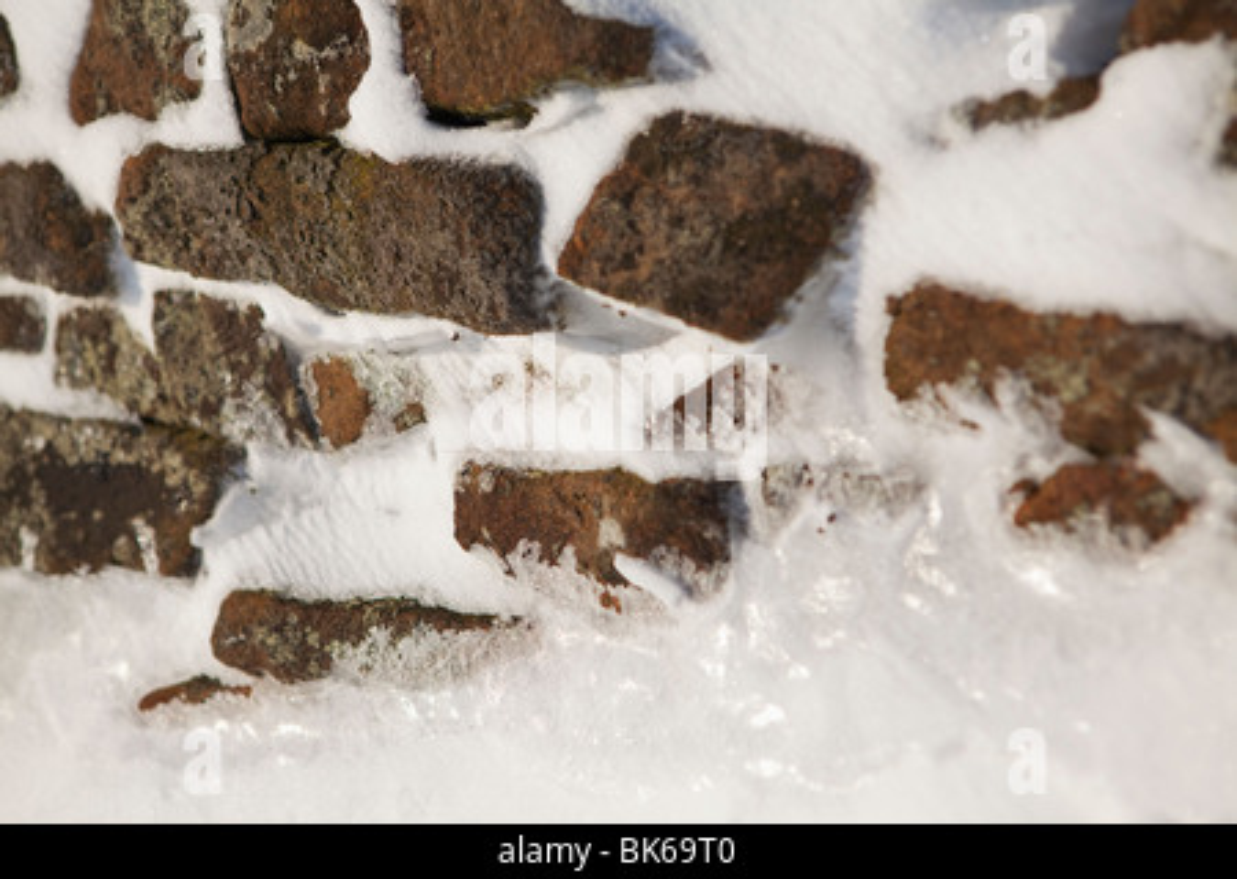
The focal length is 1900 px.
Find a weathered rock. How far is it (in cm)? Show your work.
Position in the image: (347, 226)
Edges: (122, 193), (540, 259)
Span in the image = sqrt((540 - 122)^2 + (259 - 193)^2) = 423 px
Real span ≈ 34.0 cm
Distance from the camera = focal length * real span / span in the image = 1900 * 34.0 / 423 = 152.7 cm
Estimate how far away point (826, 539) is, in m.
1.399
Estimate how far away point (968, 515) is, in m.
1.341
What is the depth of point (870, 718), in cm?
138.4
